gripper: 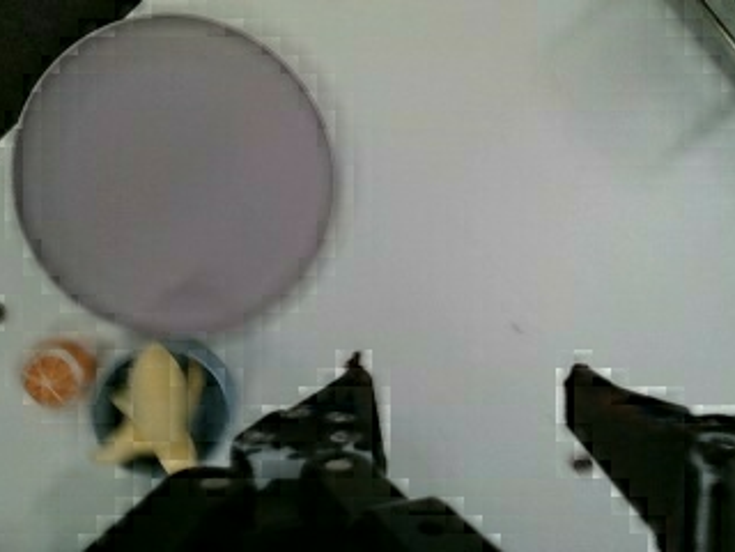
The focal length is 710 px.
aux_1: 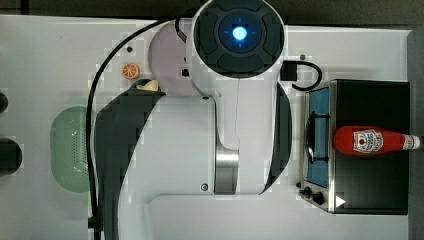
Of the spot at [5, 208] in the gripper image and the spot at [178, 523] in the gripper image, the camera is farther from the spot at [5, 208] in the gripper image.
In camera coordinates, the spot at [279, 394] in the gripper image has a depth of 51.2 cm.
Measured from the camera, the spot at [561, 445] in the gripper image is 52.5 cm away.
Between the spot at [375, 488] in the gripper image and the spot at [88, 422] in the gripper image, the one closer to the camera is the spot at [375, 488] in the gripper image.
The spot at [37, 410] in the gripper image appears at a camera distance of 49.9 cm.
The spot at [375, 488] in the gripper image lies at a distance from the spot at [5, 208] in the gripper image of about 48.8 cm.
